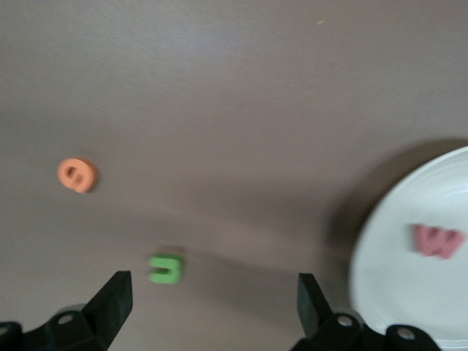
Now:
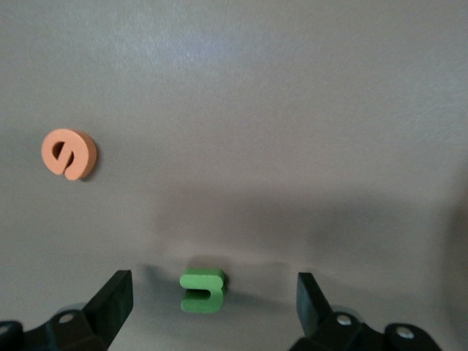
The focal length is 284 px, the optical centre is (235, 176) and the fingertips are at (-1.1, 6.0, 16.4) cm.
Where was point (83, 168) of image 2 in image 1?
[88, 184]
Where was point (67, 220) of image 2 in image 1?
[76, 219]
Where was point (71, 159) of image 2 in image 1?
[79, 179]
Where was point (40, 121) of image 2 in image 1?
[57, 151]
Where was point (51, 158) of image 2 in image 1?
[65, 178]
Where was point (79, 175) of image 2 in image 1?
[85, 189]
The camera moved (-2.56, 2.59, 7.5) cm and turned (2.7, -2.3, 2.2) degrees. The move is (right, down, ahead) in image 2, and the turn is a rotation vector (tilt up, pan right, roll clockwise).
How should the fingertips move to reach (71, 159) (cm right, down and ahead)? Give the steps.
In image 1: (79, 179)
Lens distortion: small
Corrected for the turn = (79, 179) rotated by (-2.7, 2.3, -2.2) degrees = (94, 198)
Shift in y = 198 − 159 = 39 px
Pixels from centre = 198 − 176 = 22 px
Depth = (focal length × move down − pixels from centre × move ahead) ÷ shift = (284 × 2.59 − 22 × 7.5) ÷ 39 = (735.56 − 165) ÷ 39 = 570.56 ÷ 39 = 14.6 cm
Right of the camera = (x − centre x) × depth ÷ focal length = (71 − 235) × 14.6 ÷ 284 = -8.4 cm
Down from the camera = (y − centre y) × depth ÷ focal length = (159 − 176) × 14.6 ÷ 284 = -0.9 cm
Offset = (right, down, depth) − fingertips = (-8.4, -0.9, 14.6) − (-1.1, 6.0, 16.4) = (-7.3, -6.9, -1.8) cm
Would the fingertips close on that exact spot? no
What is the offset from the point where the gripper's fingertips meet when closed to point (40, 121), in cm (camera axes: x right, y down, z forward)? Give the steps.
In image 1: (57, 151)
Lens distortion: small
Corrected for the turn = (57, 151) rotated by (-2.7, 2.3, -2.2) degrees = (72, 171)
Shift in y = 171 − 121 = 50 px
Pixels from centre = 171 − 176 = -5 px
Depth = (focal length × move down − pixels from centre × move ahead) ÷ shift = (284 × 2.59 − (-5) × 7.5) ÷ 50 = (735.56 − (-37.5)) ÷ 50 = 773.06 ÷ 50 = 15.5 cm
Right of the camera ≈ -10.8 cm
Down from the camera ≈ -3.0 cm
Offset = (right, down, depth) − fingertips = (-10.8, -3.0, 15.5) − (-1.1, 6.0, 16.4) = (-9.7, -9.0, -0.9) cm
Would the fingertips close on that exact spot? no
